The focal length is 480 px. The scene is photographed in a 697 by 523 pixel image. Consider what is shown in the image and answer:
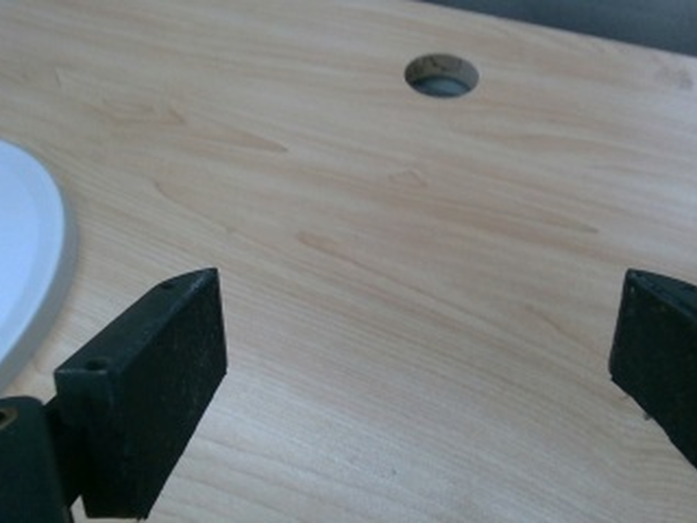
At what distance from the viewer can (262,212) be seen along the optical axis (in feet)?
0.838

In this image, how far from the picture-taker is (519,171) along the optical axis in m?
0.264

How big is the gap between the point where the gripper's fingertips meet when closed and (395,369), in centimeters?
9.9

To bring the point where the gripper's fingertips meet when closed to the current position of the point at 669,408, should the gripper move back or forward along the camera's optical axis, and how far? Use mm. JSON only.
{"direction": "back", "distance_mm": 32}

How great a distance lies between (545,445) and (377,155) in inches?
6.87

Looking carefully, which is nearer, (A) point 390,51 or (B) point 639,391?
(B) point 639,391

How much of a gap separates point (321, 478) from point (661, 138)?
271mm

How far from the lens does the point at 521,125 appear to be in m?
0.286

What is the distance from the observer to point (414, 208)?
0.252 meters

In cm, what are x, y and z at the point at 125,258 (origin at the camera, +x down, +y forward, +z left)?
(-0.2, 24.2, 11.1)

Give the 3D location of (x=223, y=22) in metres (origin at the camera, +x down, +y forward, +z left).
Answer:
(-0.181, 0.362, 0.094)

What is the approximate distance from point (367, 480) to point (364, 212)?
131 mm

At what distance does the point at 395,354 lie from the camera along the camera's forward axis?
0.206m

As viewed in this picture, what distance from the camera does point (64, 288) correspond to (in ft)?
0.754

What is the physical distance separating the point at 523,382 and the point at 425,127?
16.4 centimetres

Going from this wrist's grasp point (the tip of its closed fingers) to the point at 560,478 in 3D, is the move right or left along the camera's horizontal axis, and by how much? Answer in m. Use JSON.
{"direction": "right", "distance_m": 0.065}

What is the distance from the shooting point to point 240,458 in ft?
0.611

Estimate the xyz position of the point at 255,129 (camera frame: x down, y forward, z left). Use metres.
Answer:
(-0.081, 0.293, 0.056)

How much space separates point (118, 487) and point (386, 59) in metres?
0.319

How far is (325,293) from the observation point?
0.225 meters

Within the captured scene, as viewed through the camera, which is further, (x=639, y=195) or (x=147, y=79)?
(x=147, y=79)

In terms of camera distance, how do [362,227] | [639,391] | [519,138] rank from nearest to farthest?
[639,391]
[362,227]
[519,138]

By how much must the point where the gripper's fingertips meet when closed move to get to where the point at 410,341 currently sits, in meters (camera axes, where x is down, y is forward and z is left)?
(0.029, 0.098, -0.012)

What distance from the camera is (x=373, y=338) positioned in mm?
211

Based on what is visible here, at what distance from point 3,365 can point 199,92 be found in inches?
7.67

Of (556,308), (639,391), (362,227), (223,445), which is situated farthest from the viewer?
(362,227)

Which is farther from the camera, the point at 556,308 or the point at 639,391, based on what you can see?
the point at 556,308
